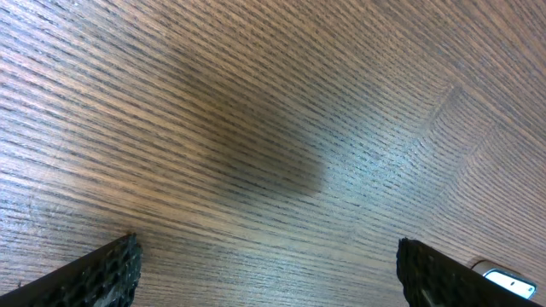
- camera range to the point at (245, 268): 117 mm
- camera range to the point at (142, 167): 88 mm
- camera range to the point at (309, 110): 99 mm
- camera range to the point at (511, 256): 185 mm
